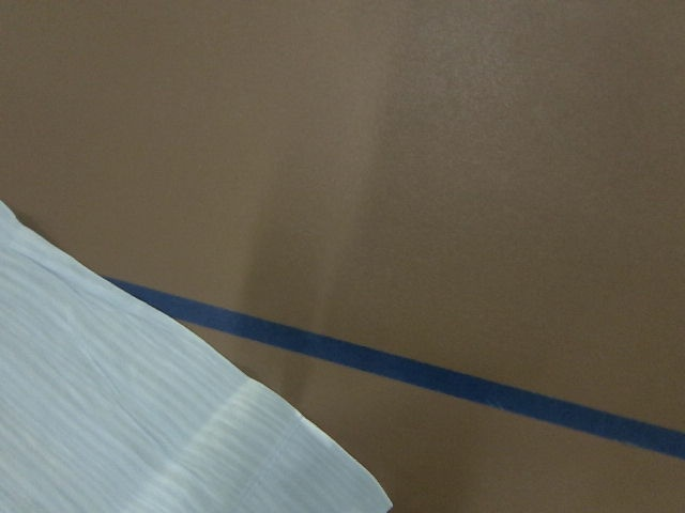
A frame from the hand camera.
What's the camera depth reading for the point at x=591, y=227 in centimetres? Answer: roughly 20.1 cm
Looking at this photo, what's the depth of the point at x=348, y=317 in centimetres? Answer: roughly 21.1 cm
what is distance of the point at x=261, y=335 to the camera
In centimetres, please. Answer: roughly 21.5 cm
Find the depth of the point at x=161, y=383. In centimetres, please. Answer: roughly 21.7 cm
